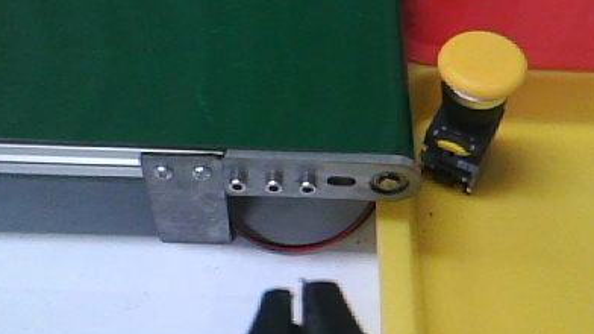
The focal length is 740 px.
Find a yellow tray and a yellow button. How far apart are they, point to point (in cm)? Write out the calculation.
Yellow tray: pixel (582, 310), depth ≈ 33.4 cm
Yellow button: pixel (482, 66), depth ≈ 31.8 cm
Difference across the image ≈ 11.7 cm
Depth difference = 33.4 - 31.8 = 1.6 cm
Distance = √(difference across the image² + depth difference²) = √(11.7² + 1.6²) = 11.8 cm
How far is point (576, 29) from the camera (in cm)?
43.5
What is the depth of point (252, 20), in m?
0.343
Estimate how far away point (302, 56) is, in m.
0.331
